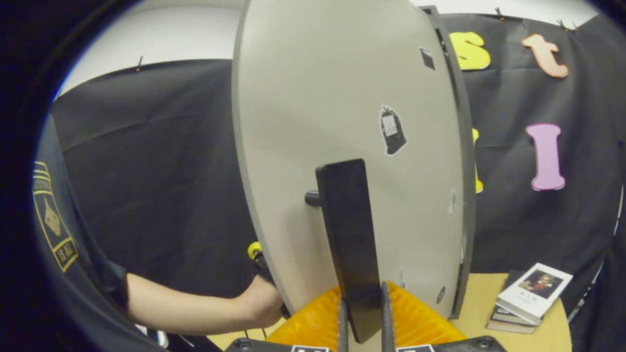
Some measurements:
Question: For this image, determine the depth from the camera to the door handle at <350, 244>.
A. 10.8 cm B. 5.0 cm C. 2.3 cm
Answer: A. 10.8 cm

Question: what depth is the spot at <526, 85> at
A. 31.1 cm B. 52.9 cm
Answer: B. 52.9 cm

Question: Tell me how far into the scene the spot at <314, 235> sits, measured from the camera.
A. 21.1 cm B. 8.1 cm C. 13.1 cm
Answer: C. 13.1 cm

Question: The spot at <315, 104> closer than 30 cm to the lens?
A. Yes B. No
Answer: A. Yes

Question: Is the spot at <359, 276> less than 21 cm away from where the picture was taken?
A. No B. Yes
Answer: B. Yes

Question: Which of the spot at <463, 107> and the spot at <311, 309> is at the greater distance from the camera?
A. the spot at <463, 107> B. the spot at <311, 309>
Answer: A. the spot at <463, 107>

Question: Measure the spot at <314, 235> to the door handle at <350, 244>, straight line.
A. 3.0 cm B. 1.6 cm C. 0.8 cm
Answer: A. 3.0 cm

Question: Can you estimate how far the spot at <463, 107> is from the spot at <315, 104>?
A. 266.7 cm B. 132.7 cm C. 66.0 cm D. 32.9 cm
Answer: D. 32.9 cm

